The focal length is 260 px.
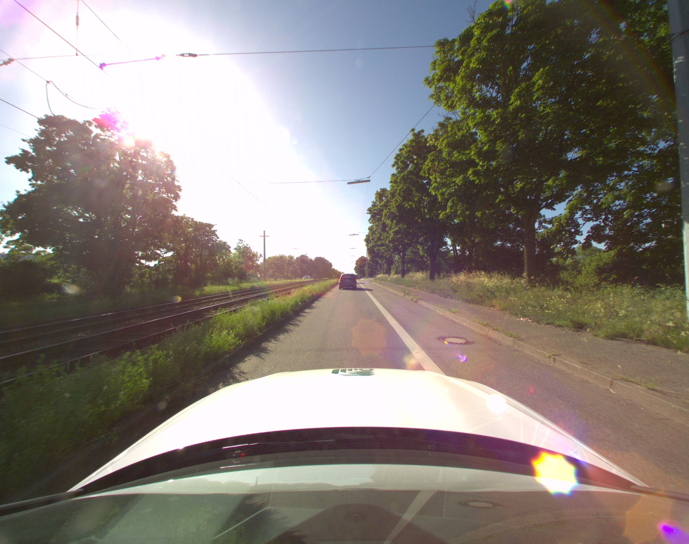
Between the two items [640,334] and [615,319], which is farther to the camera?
[615,319]

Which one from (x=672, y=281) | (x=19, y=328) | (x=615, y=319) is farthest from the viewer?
(x=672, y=281)

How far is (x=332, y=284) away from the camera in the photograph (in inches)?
1175

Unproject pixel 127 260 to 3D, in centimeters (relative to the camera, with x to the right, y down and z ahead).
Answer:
(-1675, -75, 1944)

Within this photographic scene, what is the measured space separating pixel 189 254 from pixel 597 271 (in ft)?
139

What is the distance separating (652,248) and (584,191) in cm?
845

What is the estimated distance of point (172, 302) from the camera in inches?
552

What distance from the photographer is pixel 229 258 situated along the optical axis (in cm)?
4994

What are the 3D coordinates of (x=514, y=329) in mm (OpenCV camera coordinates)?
(3918, 1383, 6107)

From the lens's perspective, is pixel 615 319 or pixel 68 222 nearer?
pixel 615 319

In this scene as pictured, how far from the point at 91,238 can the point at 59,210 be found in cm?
233

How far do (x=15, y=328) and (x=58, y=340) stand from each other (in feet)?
11.4

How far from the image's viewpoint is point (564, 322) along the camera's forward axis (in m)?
6.07

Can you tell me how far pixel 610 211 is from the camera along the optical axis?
1037cm

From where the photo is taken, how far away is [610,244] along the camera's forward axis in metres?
10.8

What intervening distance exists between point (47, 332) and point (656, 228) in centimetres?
2517

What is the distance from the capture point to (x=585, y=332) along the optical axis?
5.47 meters

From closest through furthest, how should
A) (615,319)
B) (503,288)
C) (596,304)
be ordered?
(615,319)
(596,304)
(503,288)

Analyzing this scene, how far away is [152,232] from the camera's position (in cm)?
2051

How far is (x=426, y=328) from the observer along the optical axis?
22.8 feet

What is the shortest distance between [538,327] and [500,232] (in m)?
17.4

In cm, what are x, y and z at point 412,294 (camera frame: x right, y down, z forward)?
(384, 142, 1569)

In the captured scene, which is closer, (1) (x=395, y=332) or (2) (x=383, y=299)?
(1) (x=395, y=332)
